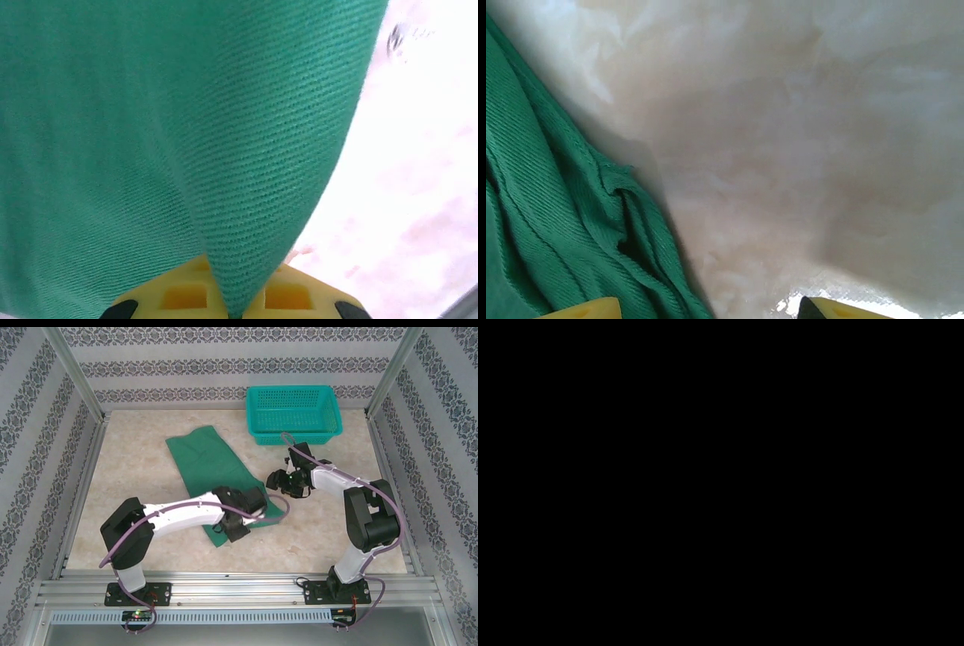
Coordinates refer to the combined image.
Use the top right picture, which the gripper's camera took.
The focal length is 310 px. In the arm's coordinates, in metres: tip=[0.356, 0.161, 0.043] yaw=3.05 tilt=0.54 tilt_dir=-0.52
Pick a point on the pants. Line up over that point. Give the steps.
Pants: at (575, 214)
Where the gripper would land: (752, 268)
Gap right in the picture ~ -0.073 m
Gap up in the picture ~ 0.016 m
Picture right, in the arm's axes = (cos(yaw), sin(yaw)) = (cos(3.05), sin(3.05)) = (-0.996, 0.091)
Picture up, in the arm's axes = (-sin(yaw), cos(yaw)) = (-0.091, -0.996)
Move = gap right * picture right + gap up * picture up = -0.073 * (-0.996, 0.091) + 0.016 * (-0.091, -0.996) = (0.071, -0.023) m
Target = tip + move = (0.356, 0.161) + (0.071, -0.023) = (0.427, 0.138) m
Distance to move = sqrt(0.071**2 + (-0.023)**2) = 0.075 m
Lined up already (within 0.02 m)? 0.075 >= 0.02, so no
